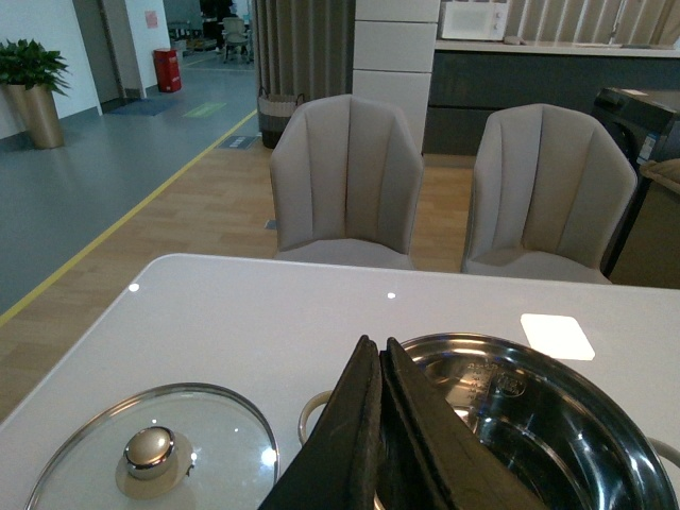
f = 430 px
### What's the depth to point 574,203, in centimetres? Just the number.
133.2

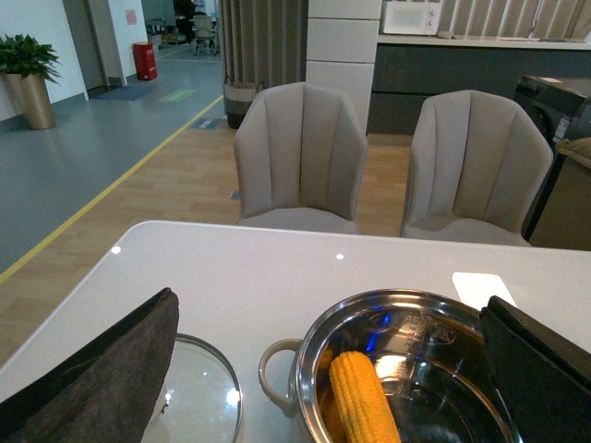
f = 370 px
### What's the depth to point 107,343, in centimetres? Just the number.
7.5

